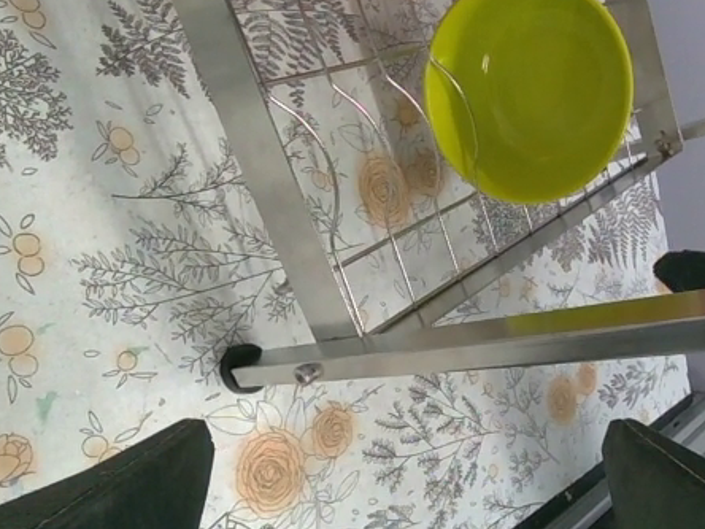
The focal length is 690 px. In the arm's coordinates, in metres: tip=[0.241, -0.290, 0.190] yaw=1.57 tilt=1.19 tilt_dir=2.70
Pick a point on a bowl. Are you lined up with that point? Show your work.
Bowl: at (527, 81)
Spot straight below the gripper: (88, 421)
Gap right in the image ≈ 0.177 m
Gap up in the image ≈ 0.177 m
Image right, in the arm's axes = (cos(yaw), sin(yaw)) = (cos(1.57), sin(1.57)) = (0.001, 1.000)
Image up, in the arm's axes = (-sin(yaw), cos(yaw)) = (-1.000, 0.001)
Move = gap right * image right + gap up * image up = 0.177 * (0.001, 1.000) + 0.177 * (-1.000, 0.001) = (-0.177, 0.177) m
Goal = tip + move = (0.241, -0.290) + (-0.177, 0.177) = (0.064, -0.113) m
Length of the move = sqrt((-0.177)^2 + 0.177^2) = 0.250 m
Lined up (within 0.02 m)? 0.250 >= 0.02, so no
